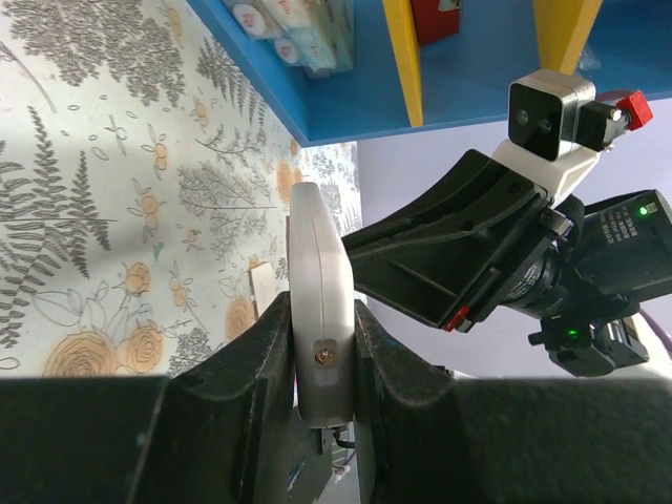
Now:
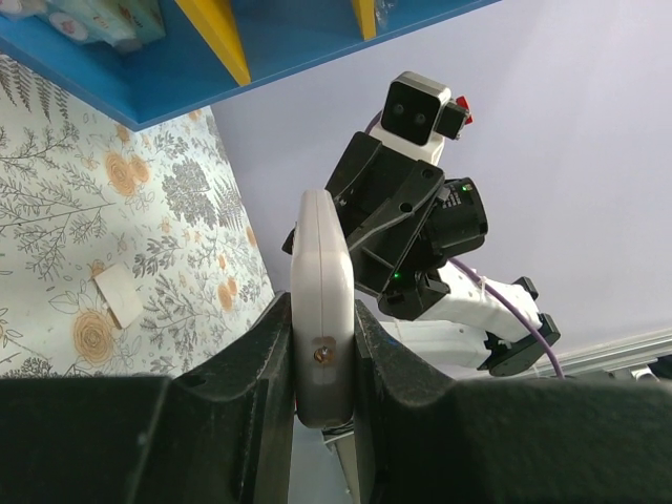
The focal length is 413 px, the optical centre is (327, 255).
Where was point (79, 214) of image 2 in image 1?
[252, 211]
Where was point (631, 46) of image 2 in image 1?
out of view
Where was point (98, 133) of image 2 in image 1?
[278, 143]
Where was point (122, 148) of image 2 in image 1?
[291, 160]
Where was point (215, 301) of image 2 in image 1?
hidden
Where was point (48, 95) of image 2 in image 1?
[255, 104]
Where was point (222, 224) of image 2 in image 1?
hidden
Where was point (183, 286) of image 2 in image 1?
hidden
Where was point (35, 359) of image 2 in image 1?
[199, 329]
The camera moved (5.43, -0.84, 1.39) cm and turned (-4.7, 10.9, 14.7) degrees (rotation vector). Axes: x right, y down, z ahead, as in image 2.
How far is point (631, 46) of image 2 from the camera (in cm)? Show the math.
Same point in image 1: out of view, so can't triangulate
Depth by eye ~ 71.2 cm
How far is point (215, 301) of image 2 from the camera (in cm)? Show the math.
Same point in image 1: hidden, so can't triangulate
Depth by eye ~ 52.9 cm
